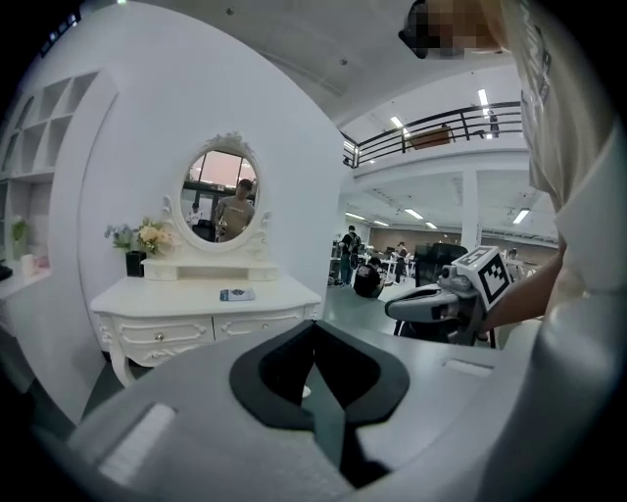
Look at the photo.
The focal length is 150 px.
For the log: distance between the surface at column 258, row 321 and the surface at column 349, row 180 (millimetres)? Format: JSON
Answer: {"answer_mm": 3924}
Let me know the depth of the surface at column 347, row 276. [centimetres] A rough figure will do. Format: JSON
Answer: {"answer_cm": 359}
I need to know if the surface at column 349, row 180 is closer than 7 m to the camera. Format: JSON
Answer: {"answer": true}
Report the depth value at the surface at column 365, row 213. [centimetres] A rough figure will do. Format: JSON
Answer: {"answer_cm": 442}
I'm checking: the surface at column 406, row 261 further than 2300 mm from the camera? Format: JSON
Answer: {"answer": true}
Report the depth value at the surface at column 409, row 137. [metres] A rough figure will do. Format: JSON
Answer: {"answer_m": 2.40}
